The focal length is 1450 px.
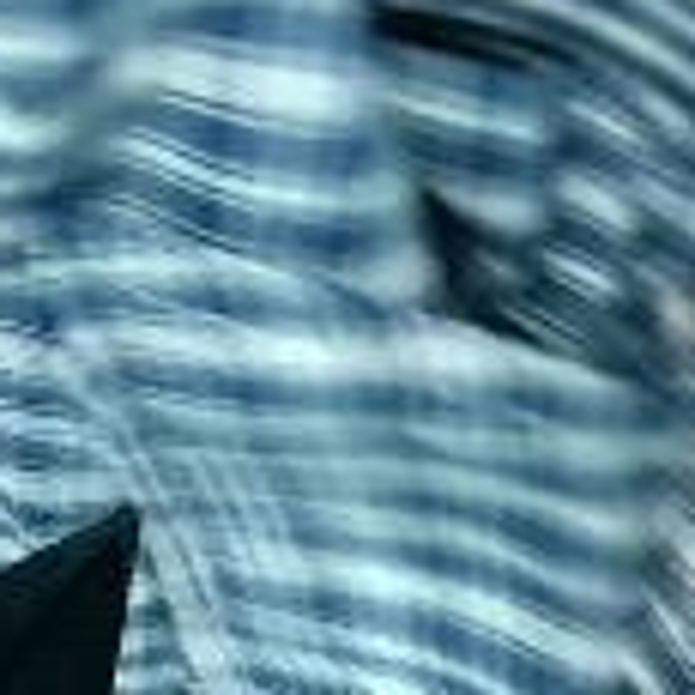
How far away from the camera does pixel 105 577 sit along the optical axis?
0.136m

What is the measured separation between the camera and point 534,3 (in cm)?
17.7

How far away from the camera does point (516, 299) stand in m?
0.194

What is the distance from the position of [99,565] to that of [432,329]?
0.243 ft

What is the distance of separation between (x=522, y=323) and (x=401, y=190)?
0.024m

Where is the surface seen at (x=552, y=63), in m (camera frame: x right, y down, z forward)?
(0.025, -0.035, 0.179)

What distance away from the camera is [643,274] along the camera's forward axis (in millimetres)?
187

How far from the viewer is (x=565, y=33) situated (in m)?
0.177

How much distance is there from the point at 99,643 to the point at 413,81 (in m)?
0.090

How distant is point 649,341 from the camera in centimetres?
19.1

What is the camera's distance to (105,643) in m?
0.127

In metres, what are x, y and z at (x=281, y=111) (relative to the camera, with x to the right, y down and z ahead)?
(-0.009, -0.031, 0.192)

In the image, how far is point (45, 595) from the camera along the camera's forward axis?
0.124 m

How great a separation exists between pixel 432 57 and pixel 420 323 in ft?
0.122

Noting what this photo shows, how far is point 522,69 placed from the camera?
7.10 inches

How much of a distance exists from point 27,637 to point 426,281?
0.096m

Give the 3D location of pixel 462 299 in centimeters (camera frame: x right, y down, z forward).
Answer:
(1.6, -0.7, 19.6)
